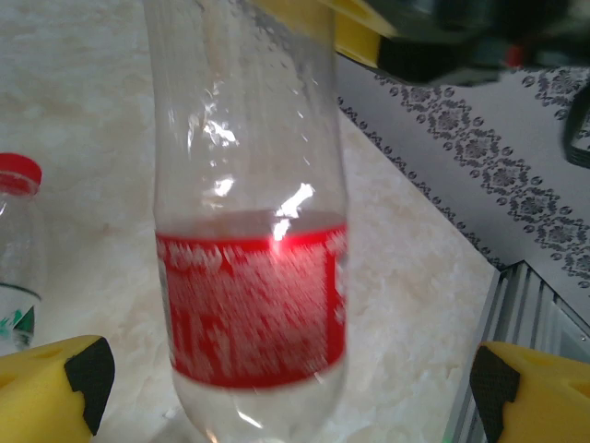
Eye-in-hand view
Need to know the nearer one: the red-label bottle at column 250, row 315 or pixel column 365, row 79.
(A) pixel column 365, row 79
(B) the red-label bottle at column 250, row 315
B

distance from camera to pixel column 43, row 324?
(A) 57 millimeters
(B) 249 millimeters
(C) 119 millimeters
B

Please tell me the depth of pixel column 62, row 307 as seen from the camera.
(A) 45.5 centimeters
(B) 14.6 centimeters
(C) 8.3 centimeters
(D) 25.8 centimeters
D

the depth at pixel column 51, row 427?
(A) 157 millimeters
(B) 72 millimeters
B

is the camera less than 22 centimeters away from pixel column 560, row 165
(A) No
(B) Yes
A

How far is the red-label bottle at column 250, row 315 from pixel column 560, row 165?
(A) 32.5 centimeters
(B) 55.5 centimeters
B

